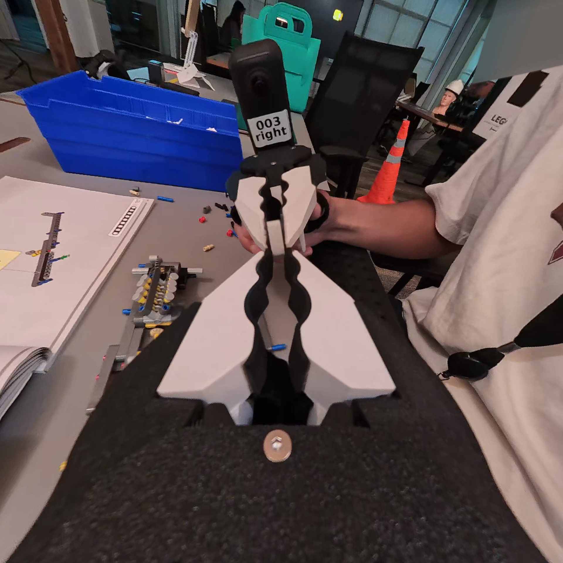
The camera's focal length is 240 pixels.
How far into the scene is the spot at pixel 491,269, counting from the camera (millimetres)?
257
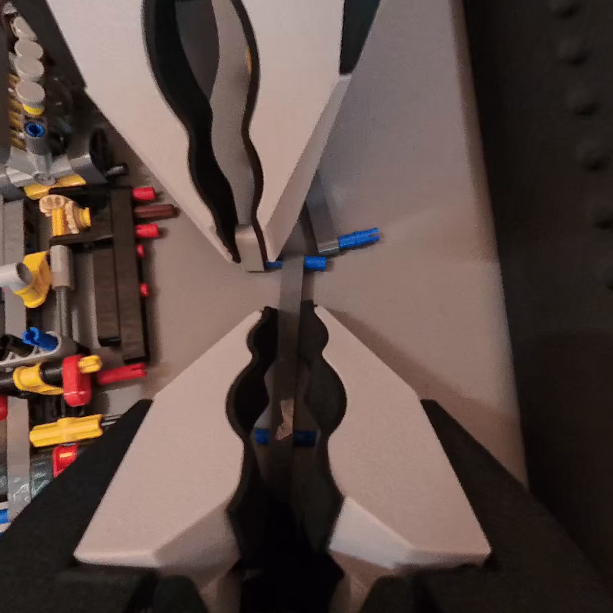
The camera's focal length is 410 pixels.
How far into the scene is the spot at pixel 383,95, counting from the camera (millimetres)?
186
